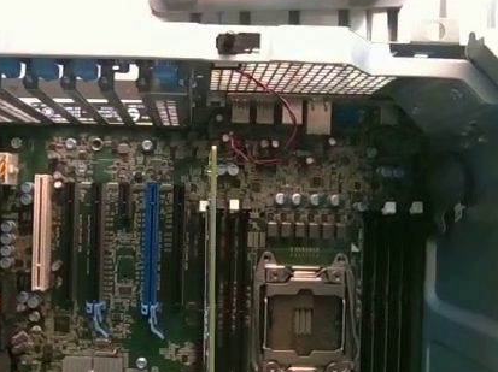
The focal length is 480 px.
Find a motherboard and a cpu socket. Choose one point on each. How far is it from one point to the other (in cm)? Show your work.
Motherboard: at (283, 257), depth: about 35.8 cm
Cpu socket: at (303, 312), depth: about 35.6 cm
Difference in the image plane: about 4.4 cm
Depth difference = 35.8 - 35.6 = 0.2 cm
Distance = sqrt(difference in the image plane^2 + depth difference^2) = sqrt(4.4^2 + 0.2^2) = 4.4 cm
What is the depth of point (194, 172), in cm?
36.0
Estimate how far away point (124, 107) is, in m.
0.294
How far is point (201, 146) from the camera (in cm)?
36.1
